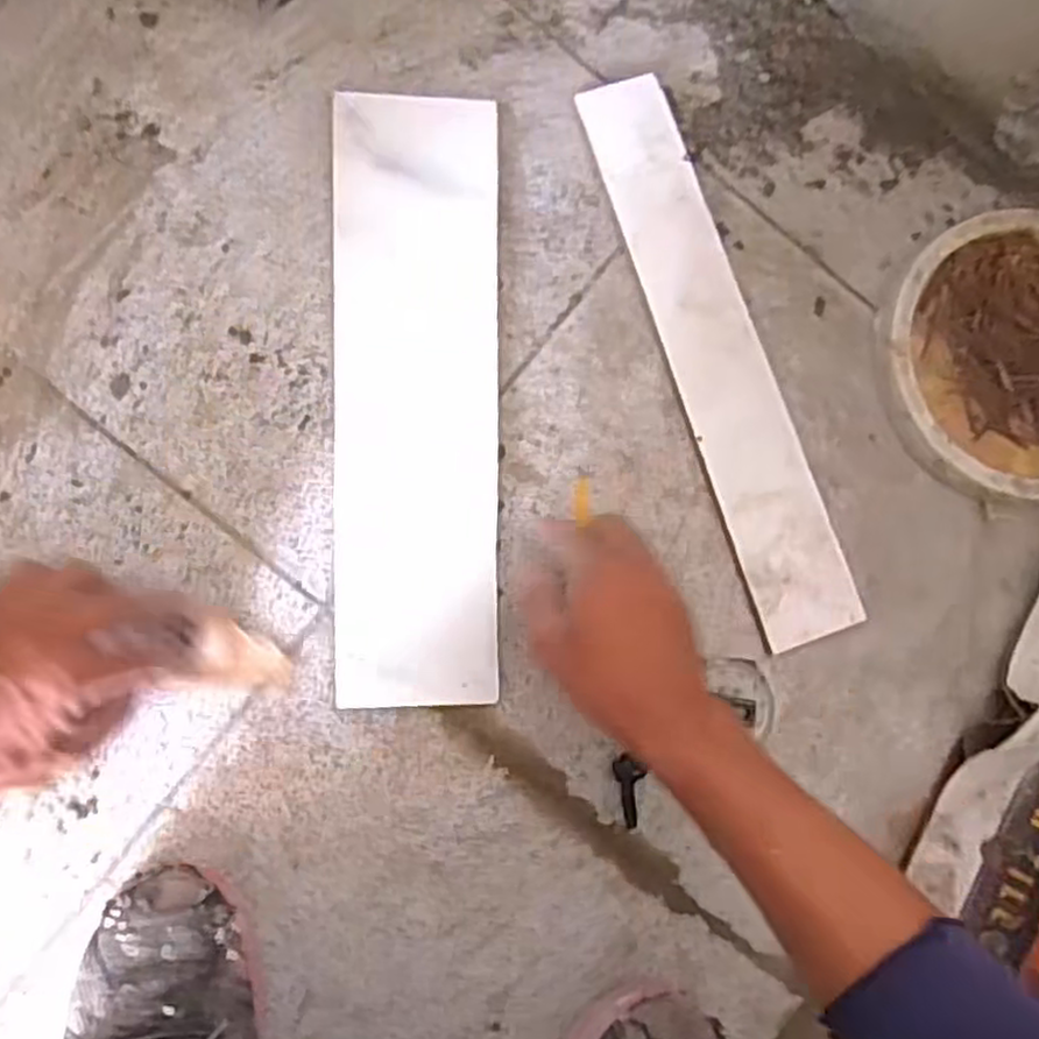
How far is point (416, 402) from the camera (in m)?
0.525
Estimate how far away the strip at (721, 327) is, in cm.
55.2
